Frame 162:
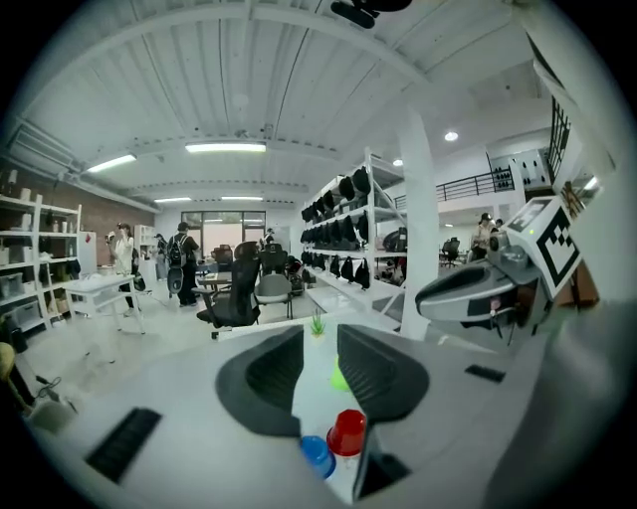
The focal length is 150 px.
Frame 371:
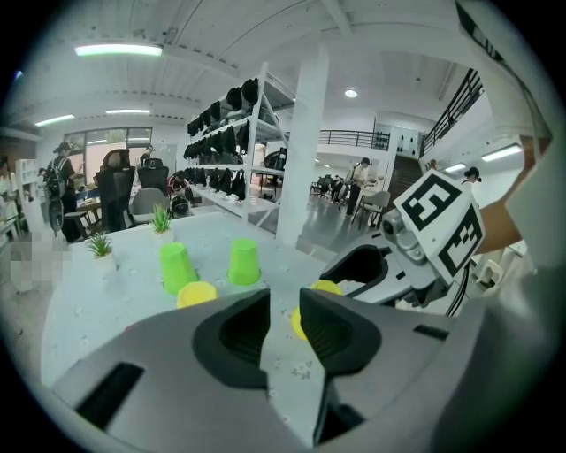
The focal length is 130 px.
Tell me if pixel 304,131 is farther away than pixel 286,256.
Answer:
yes
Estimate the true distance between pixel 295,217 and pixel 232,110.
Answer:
161 centimetres
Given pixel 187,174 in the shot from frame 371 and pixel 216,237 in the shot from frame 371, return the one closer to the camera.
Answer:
pixel 216,237 in the shot from frame 371
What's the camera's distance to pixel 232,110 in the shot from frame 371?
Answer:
133 centimetres
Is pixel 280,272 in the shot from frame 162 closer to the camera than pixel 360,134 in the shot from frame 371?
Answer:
yes
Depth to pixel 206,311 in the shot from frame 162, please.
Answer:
122 centimetres
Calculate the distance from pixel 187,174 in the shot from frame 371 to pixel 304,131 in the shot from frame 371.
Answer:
208 centimetres
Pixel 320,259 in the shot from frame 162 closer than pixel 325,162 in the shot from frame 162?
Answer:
yes
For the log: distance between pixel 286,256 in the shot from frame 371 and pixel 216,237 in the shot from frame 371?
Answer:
23 centimetres
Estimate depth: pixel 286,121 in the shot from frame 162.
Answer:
174 centimetres
